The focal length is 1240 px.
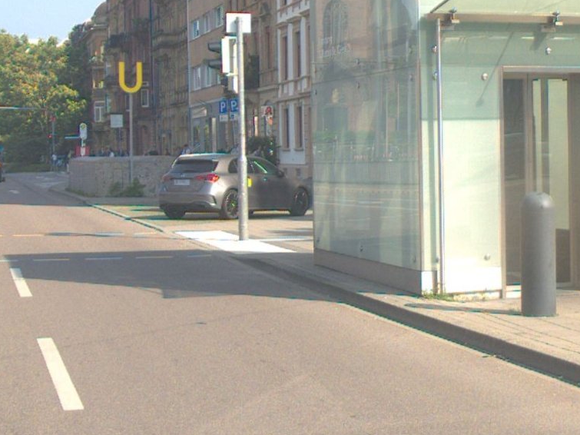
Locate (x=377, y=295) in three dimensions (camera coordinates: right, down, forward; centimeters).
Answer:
(89, 76, 1264)

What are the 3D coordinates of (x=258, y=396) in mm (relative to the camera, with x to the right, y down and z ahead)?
(-201, 1120, 8260)

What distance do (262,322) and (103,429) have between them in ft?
14.4

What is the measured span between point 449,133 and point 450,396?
4.11 meters

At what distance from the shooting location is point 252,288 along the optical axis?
1462 cm

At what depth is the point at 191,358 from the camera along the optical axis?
31.8 feet

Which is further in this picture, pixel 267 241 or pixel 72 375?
pixel 267 241

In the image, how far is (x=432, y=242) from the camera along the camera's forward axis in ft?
38.5

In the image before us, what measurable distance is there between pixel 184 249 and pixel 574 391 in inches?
512

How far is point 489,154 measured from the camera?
12.0 m

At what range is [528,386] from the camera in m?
8.33

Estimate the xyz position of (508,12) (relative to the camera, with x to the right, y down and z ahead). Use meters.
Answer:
(2.07, -1.85, 11.56)

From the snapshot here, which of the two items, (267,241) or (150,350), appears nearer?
(150,350)

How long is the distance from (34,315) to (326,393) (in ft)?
16.3

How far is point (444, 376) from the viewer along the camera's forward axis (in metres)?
8.78

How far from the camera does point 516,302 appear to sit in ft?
39.8

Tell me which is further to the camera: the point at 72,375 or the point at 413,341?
the point at 413,341

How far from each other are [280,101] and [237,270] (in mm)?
47351

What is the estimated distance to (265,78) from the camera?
66.5m

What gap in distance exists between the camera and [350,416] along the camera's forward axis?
7562 mm

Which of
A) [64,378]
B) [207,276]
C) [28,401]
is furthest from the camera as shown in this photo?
[207,276]

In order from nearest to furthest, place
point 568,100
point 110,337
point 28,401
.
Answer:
point 28,401 < point 110,337 < point 568,100

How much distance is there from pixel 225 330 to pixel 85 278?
201 inches
